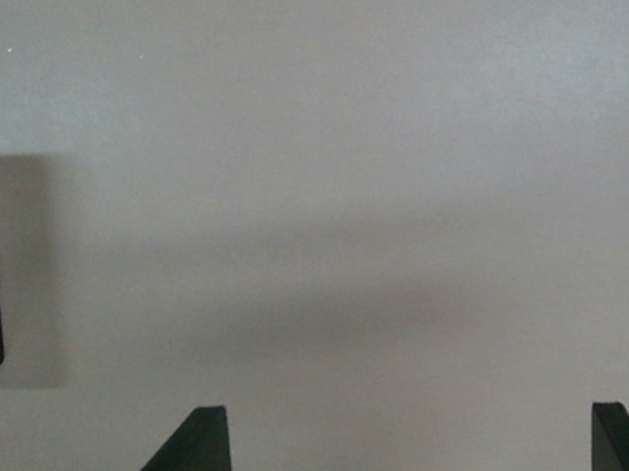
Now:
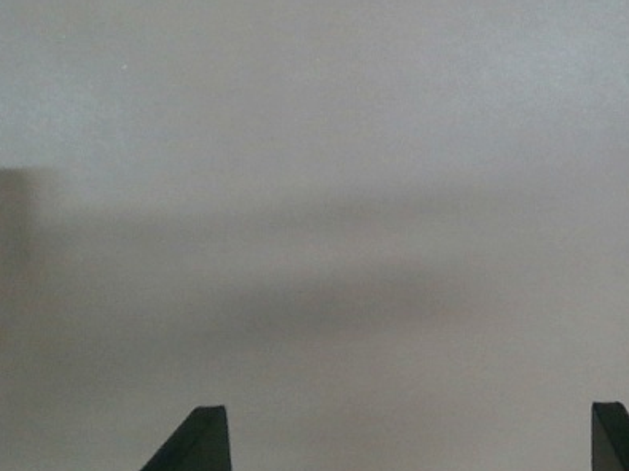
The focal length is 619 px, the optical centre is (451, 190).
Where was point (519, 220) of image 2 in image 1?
[520, 204]
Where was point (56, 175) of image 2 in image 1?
[75, 161]
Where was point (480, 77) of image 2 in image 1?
[482, 66]
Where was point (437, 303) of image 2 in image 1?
[441, 284]
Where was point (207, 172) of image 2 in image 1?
[220, 158]
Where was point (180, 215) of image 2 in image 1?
[194, 199]
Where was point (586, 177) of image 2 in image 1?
[585, 162]
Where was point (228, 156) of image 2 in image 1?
[240, 142]
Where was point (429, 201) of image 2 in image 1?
[433, 185]
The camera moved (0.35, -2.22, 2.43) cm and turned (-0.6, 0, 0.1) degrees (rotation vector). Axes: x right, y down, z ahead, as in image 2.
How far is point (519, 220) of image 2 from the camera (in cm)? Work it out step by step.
In image 1: (520, 204)
Lens distortion: small
Corrected for the turn = (520, 204) rotated by (0.6, 0, -0.1) degrees = (520, 197)
Parallax in y = 197 − 220 = -23 px
Pixels from centre = 197 − 190 = 7 px
Depth = (focal length × move down − pixels from centre × move ahead) ÷ parallax = (619 × (-2.22) − 7 × 2.43) ÷ (-23) = (-1374.18 − 17.01) ÷ (-23) = -1391.19 ÷ (-23) = 60.5 cm
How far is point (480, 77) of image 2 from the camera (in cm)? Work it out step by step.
In image 1: (482, 66)
Lens distortion: small
Corrected for the turn = (482, 66) rotated by (0.6, 0, -0.1) degrees = (482, 59)
Parallax in y = 59 − 77 = -18 px
Pixels from centre = 59 − 190 = -131 px
Depth = (focal length × move down − pixels from centre × move ahead) ÷ parallax = (619 × (-2.22) − (-131) × 2.43) ÷ (-18) = (-1374.18 − (-318.33)) ÷ (-18) = -1055.85 ÷ (-18) = 58.7 cm
